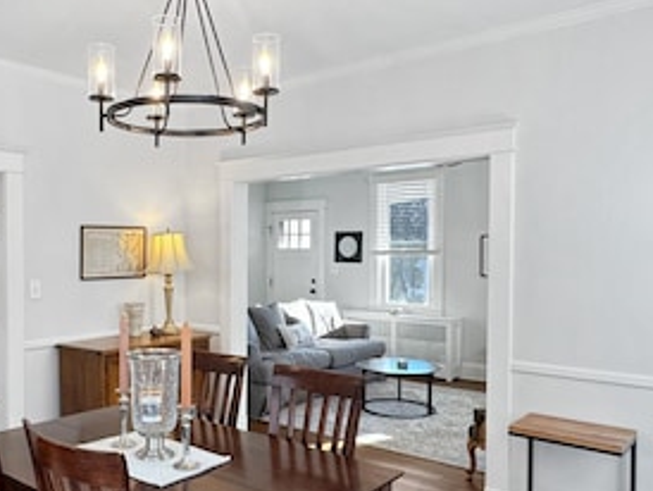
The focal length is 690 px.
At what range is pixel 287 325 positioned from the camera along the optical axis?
6875 mm

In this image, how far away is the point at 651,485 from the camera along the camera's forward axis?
351 cm

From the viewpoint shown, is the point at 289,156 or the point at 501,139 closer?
the point at 501,139

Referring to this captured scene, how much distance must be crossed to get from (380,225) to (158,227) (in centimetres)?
398

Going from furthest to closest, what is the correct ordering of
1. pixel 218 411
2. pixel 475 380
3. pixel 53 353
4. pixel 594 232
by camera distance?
1. pixel 475 380
2. pixel 53 353
3. pixel 594 232
4. pixel 218 411

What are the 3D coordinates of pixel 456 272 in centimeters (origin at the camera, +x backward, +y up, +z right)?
(-810, -32, 136)

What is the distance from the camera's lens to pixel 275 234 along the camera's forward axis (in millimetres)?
9488

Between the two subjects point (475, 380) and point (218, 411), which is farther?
point (475, 380)

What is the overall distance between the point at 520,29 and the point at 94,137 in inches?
105

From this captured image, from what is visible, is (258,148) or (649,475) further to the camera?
(258,148)

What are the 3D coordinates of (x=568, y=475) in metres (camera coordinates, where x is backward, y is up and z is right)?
(-3.71, -1.16, 1.17)

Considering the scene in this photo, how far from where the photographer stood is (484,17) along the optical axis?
3.70 metres

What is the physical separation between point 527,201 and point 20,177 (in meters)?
2.94

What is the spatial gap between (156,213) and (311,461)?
120 inches

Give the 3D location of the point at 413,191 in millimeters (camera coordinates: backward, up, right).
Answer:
(-8394, 604, 923)

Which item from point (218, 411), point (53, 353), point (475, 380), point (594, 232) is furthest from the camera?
point (475, 380)

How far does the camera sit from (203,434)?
266 centimetres

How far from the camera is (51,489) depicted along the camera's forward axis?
1630 mm

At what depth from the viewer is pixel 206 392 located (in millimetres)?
3056

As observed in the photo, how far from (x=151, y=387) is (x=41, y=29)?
7.29 feet

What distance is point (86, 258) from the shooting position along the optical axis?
4.54 m

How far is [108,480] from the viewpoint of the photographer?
1510 millimetres

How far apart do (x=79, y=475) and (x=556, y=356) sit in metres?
2.80
